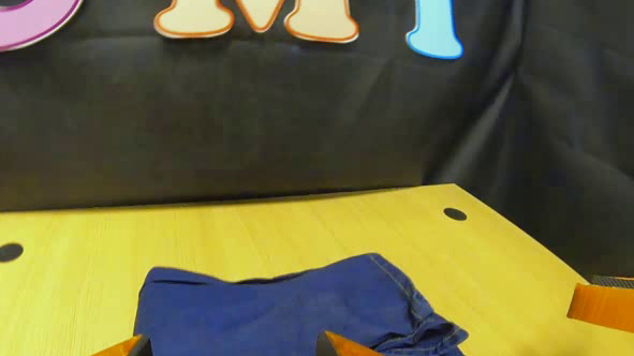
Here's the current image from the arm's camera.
The distance between the lens and the wooden table at (37, 281) is 327 millimetres.
The spot at (339, 189) lies at roughly 695 millimetres from the camera.
The spot at (111, 266) is at a depth of 397 millimetres.
In this image, the depth of the spot at (259, 63) is roughly 502 millimetres.
The segment joining the spot at (201, 65) and the wooden table at (37, 281) has a length of 427 millimetres.
The spot at (54, 75) lies at roughly 369 millimetres from the camera.
Taking depth into account, the spot at (111, 266) and the spot at (115, 186) are 172 millimetres apart.
Along the camera's viewing axis, the spot at (115, 186) is 500 millimetres out.
